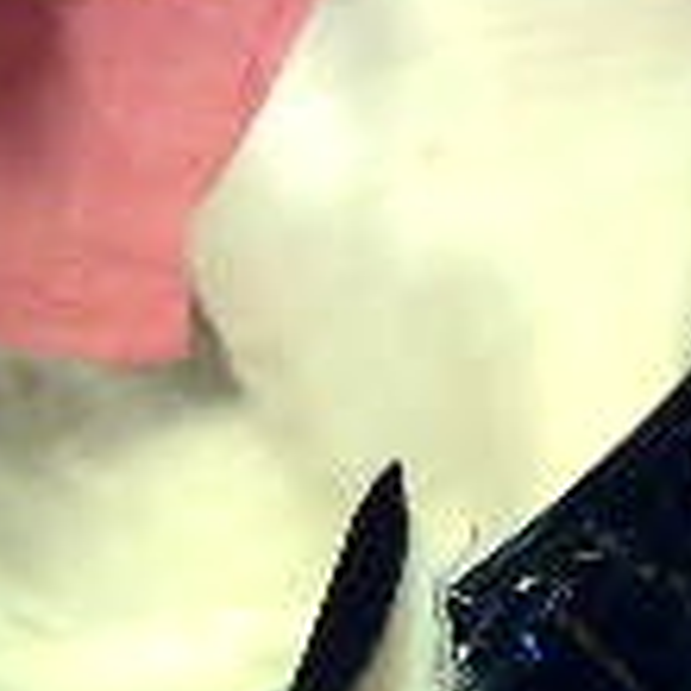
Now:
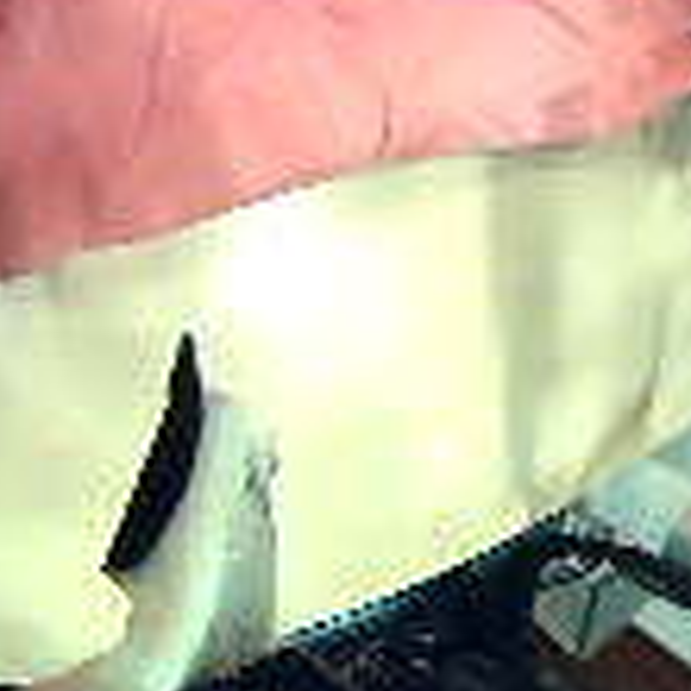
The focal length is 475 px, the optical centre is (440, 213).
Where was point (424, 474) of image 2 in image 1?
[488, 283]
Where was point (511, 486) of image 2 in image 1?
[676, 276]
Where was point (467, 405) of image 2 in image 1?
[538, 80]
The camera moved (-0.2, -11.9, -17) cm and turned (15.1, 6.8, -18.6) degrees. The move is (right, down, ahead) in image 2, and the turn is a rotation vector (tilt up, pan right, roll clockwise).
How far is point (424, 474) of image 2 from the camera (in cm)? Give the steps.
Match in image 1: (488, 283)
Lens distortion: too large to triangulate
Depth by eye ≈ 28.6 cm
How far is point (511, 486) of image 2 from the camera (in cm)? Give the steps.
Match in image 1: (676, 276)
Lens distortion: too large to triangulate
Depth by eye ≈ 34.2 cm
